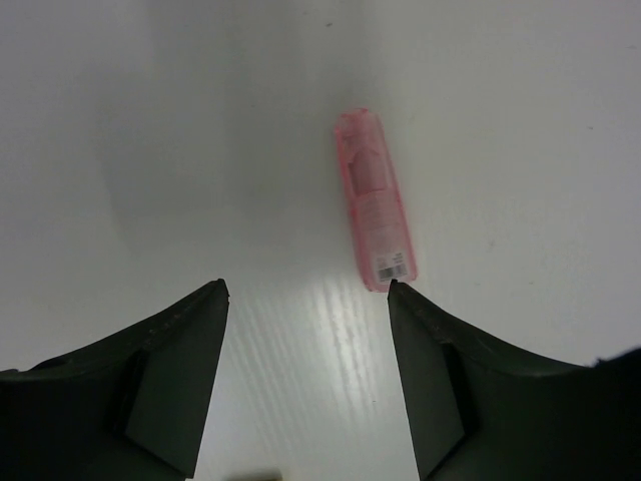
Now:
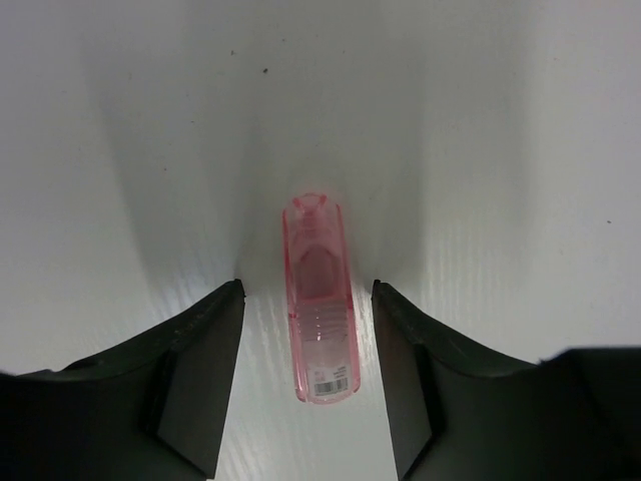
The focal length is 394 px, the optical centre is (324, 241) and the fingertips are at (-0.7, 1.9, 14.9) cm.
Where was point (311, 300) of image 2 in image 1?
[367, 195]
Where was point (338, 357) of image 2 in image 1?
[394, 243]
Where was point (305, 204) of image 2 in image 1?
[353, 117]
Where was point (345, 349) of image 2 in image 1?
[399, 236]
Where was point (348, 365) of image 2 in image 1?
[404, 251]
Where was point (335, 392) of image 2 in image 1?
[396, 276]
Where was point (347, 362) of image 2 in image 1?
[402, 248]
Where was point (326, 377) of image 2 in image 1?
[387, 263]
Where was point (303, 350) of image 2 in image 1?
[365, 240]
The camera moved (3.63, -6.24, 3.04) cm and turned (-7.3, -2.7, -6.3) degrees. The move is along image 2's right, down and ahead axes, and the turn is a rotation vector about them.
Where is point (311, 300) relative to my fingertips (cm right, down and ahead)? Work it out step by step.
Same point in image 1: (367, 195)
Lens distortion: small
Without the rotation = (367, 195) rotated by (7.3, 2.7, 6.3) degrees = (395, 149)
Shift in y = 149 − 300 = -151 px
Pixels from centre = 149 − 241 = -92 px
Depth = (focal length × move down − pixels from centre × move ahead) / shift = (394 × (-6.24) − (-92) × 3.04) / (-151) = (-2458.56 − (-279.68)) / (-151) = -2178.88 / (-151) = 14.4 cm
Right of the camera = (x − centre x) × depth / focal length = (311 − 324) × 14.4 / 394 = -0.5 cm
Down from the camera = (y − centre y) × depth / focal length = (300 − 241) × 14.4 / 394 = 2.2 cm
From the fingertips = (right, down, depth) − fingertips = (-0.5, 2.2, 14.4) − (-0.7, 1.9, 14.9) = (0.2, 0.3, -0.5) cm
Between the fingers? yes
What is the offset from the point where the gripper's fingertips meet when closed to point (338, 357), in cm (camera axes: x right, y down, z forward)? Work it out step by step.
Same point in image 1: (394, 243)
Lens distortion: small
Without the rotation = (394, 243) rotated by (7.3, 2.7, 6.3) degrees = (416, 201)
Shift in y = 201 − 357 = -156 px
Pixels from centre = 201 − 241 = -40 px
Depth = (focal length × move down − pixels from centre × move ahead) / shift = (394 × (-6.24) − (-40) × 3.04) / (-156) = (-2458.56 − (-121.6)) / (-156) = -2336.96 / (-156) = 15.0 cm
Right of the camera = (x − centre x) × depth / focal length = (338 − 324) × 15.0 / 394 = 0.5 cm
Down from the camera = (y − centre y) × depth / focal length = (357 − 241) × 15.0 / 394 = 4.4 cm
From the fingertips = (right, down, depth) − fingertips = (0.5, 4.4, 15.0) − (-0.7, 1.9, 14.9) = (1.2, 2.5, 0.1) cm
Between the fingers? maybe
